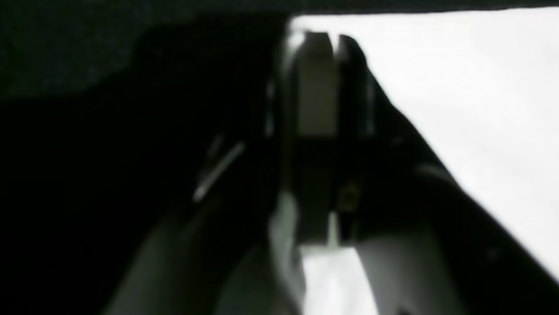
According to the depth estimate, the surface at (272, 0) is 12 centimeters from the camera.
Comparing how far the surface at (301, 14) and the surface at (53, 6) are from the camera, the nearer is the surface at (53, 6).
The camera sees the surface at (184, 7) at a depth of 11 centimeters.
